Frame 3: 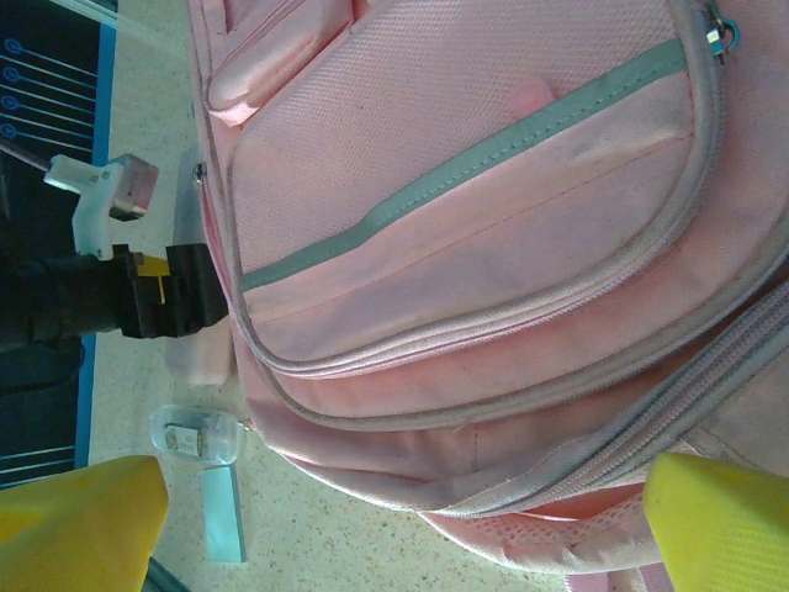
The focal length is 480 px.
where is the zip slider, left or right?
right
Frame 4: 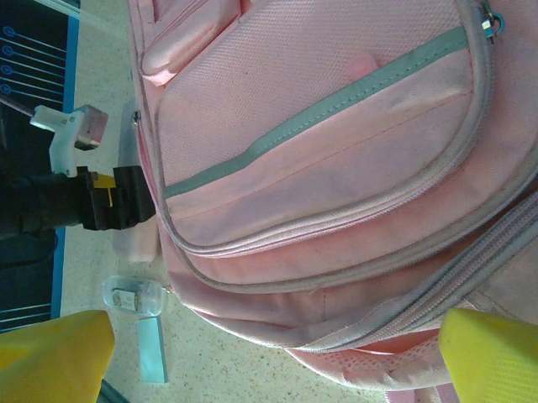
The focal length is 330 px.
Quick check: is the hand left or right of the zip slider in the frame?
left
